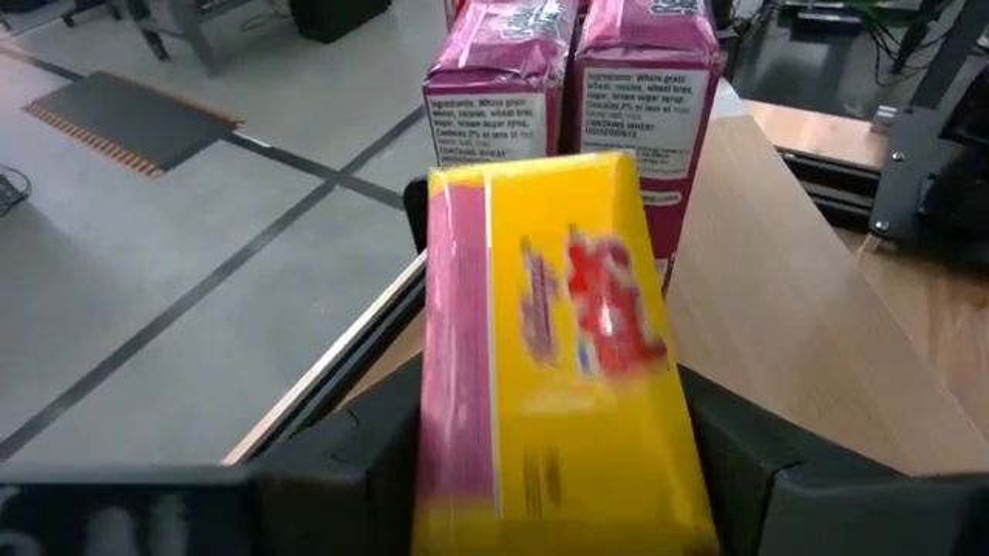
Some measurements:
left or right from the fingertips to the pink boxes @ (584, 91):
Right.
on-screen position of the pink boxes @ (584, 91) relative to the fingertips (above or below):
Above.
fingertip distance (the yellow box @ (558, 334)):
31mm.
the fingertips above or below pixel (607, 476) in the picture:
Above.
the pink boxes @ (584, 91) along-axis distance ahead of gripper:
64mm.
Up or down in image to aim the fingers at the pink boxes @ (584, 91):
Up.
